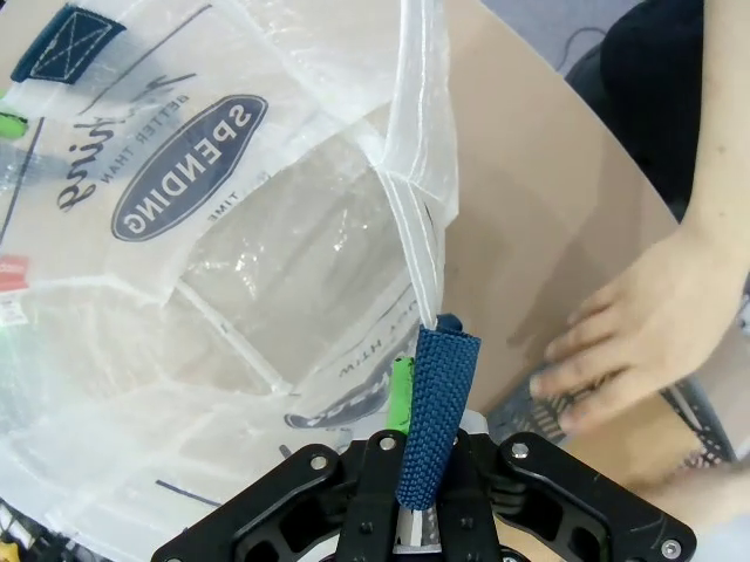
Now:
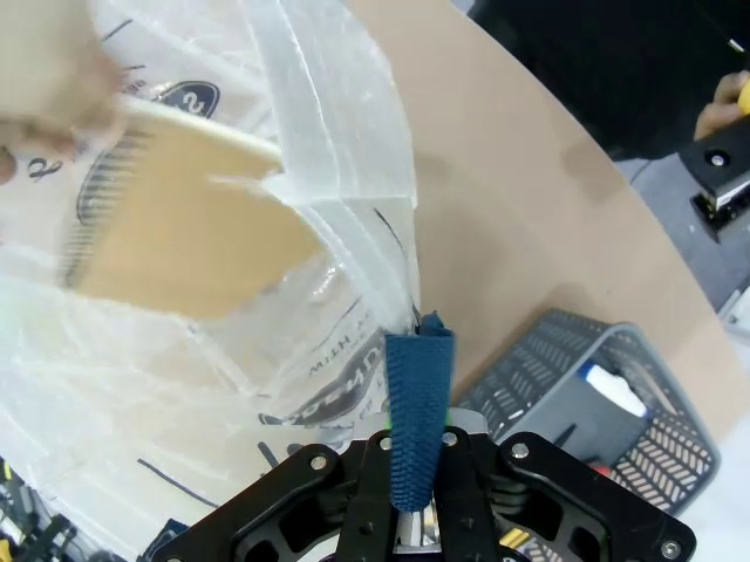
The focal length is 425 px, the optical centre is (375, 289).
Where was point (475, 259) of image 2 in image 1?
[510, 274]
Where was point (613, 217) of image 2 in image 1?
[644, 232]
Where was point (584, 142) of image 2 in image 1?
[617, 157]
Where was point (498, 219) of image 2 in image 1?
[534, 234]
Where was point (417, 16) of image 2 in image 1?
[454, 24]
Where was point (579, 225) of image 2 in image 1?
[611, 240]
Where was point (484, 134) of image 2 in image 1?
[521, 147]
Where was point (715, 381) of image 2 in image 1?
[733, 392]
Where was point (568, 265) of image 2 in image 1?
[600, 280]
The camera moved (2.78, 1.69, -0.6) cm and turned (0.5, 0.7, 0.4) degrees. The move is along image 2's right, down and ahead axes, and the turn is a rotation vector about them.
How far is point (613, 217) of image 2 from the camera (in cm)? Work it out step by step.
Same point in image 1: (644, 232)
Lens distortion: too large to triangulate
Depth by eye ≈ 38.4 cm
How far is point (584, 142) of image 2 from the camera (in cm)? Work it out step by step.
Same point in image 1: (617, 157)
Lens distortion: too large to triangulate
Depth by eye ≈ 37.3 cm
